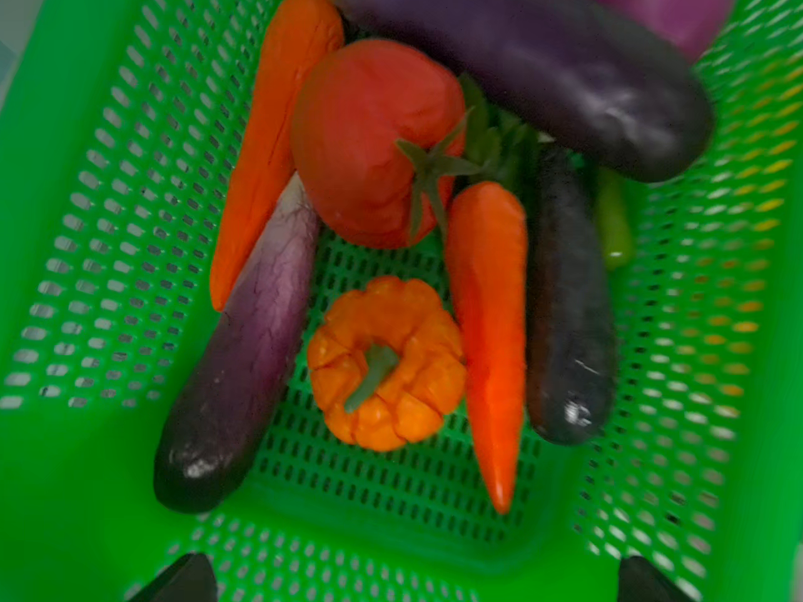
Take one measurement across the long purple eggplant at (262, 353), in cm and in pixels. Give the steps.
True size ≈ 3.6 cm
Edge pixels: (213, 332), (292, 367)
Apparent size = √((292 - 213)² + (367 - 332)²) = 86 px
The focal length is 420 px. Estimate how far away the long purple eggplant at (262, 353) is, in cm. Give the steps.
Depth = focal length · true size / apparent size = 420 · 3.6 / 86 = 17.6 cm
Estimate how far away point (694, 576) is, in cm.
14.0
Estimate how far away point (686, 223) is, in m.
0.187
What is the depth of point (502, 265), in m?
0.186
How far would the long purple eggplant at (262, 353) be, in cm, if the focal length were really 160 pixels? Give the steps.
Depth = focal length · true size / apparent size = 160 · 3.6 / 86 = 6.7 cm
